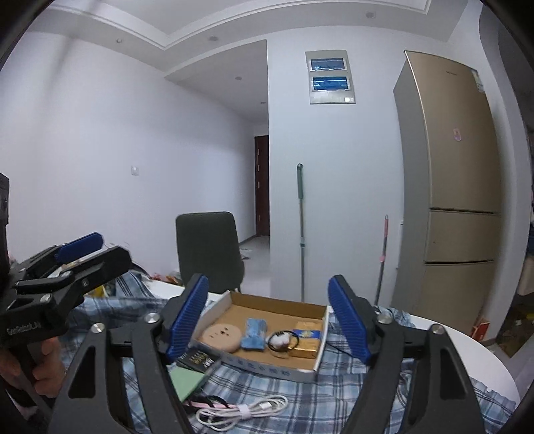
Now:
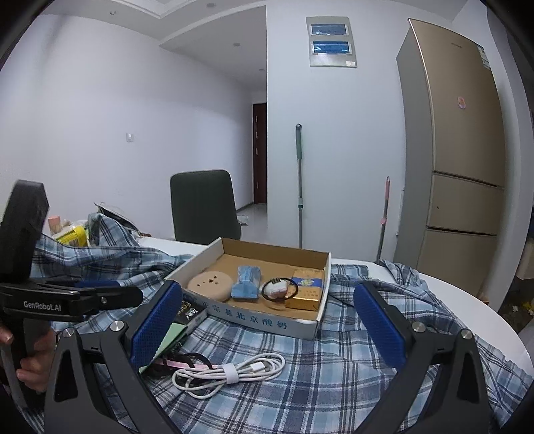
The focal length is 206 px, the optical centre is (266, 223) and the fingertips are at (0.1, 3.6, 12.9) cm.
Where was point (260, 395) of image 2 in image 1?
[268, 427]
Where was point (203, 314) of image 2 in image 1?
[218, 363]
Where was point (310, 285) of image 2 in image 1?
[310, 337]
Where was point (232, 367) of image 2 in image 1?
[245, 407]
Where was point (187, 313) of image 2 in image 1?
[204, 363]
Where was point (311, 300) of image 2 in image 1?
[310, 350]
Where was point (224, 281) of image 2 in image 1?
[234, 333]
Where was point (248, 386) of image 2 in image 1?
[258, 420]
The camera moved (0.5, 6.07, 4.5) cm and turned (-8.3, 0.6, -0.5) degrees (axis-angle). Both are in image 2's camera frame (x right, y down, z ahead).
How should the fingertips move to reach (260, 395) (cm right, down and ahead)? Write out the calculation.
In image 1: (268, 427)
Lens distortion: too large to triangulate
Depth by eye: about 15.6 cm
Right of the camera: about -0.6 cm
Down from the camera: about 17.9 cm
From the fingertips = (right, down, depth) - fingertips = (-0.6, 17.9, 15.6) - (0.1, 3.6, 12.9) = (-0.7, 14.3, 2.7) cm
Would closing now pinch that exact spot? no
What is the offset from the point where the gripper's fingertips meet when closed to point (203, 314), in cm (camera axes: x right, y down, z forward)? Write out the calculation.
In image 1: (218, 363)
Lens distortion: too large to triangulate
Depth by eye: about 26.6 cm
Right of the camera: about -9.0 cm
Down from the camera: about 13.3 cm
From the fingertips = (right, down, depth) - fingertips = (-9.0, 13.3, 26.6) - (0.1, 3.6, 12.9) = (-9.1, 9.7, 13.7) cm
Would closing now pinch that exact spot? no
